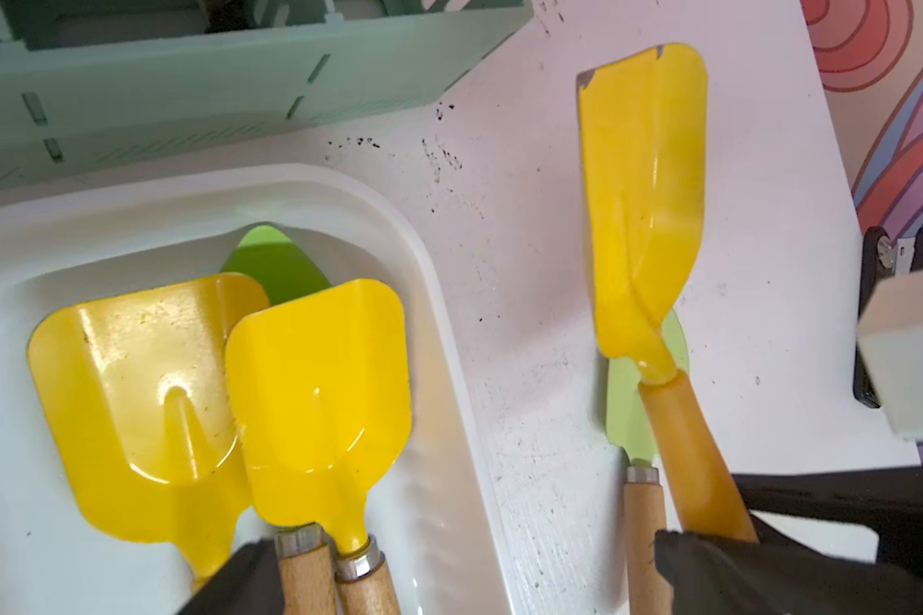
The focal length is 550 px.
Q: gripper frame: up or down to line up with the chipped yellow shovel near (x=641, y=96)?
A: up
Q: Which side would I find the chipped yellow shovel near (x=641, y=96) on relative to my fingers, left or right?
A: right
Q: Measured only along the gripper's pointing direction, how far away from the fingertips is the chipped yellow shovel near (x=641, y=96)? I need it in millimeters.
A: about 111 mm
